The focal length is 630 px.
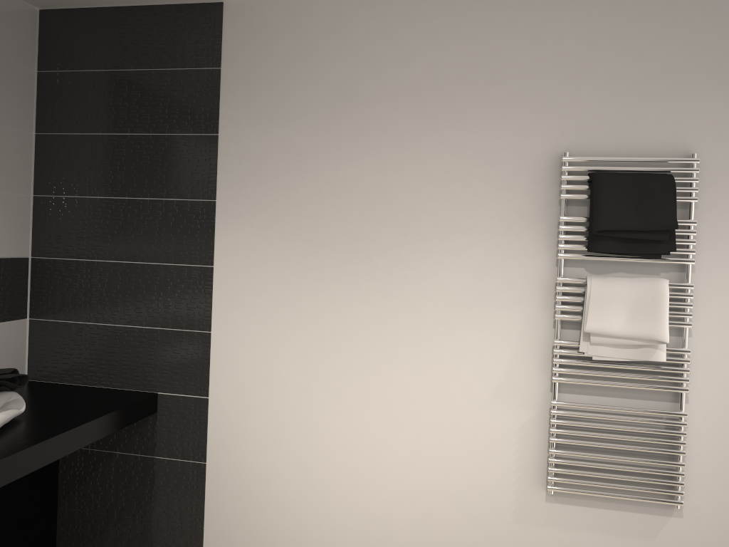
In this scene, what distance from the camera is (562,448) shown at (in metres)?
2.40

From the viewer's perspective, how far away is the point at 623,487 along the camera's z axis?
2311mm

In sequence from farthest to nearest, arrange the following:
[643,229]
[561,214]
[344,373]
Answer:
[344,373] > [561,214] > [643,229]

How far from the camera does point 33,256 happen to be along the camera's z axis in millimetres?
2859

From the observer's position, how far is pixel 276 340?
2.63 m

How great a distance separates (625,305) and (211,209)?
1.68 meters

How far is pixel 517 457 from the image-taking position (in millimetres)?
2431

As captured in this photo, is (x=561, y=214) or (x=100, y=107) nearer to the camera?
(x=561, y=214)

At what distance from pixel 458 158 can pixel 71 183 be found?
171cm

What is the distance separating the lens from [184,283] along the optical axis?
2708mm

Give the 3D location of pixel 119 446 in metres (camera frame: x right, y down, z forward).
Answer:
(-1.08, 0.85, 2.77)

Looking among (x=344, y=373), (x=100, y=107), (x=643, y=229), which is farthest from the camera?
(x=100, y=107)

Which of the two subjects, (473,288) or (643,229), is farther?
(473,288)

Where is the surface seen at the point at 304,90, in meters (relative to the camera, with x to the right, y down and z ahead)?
(-0.25, -0.67, 2.60)

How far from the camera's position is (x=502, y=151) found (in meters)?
2.44

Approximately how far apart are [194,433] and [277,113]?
1.40 meters

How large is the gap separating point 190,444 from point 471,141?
1.73 m

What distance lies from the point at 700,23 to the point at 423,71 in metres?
1.01

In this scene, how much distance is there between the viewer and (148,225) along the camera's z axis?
274cm

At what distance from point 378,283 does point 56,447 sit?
1279 mm

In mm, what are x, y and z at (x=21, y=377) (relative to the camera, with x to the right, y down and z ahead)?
(-1268, 461, 2328)

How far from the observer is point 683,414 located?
2.27 metres

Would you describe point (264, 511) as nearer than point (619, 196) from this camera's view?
No
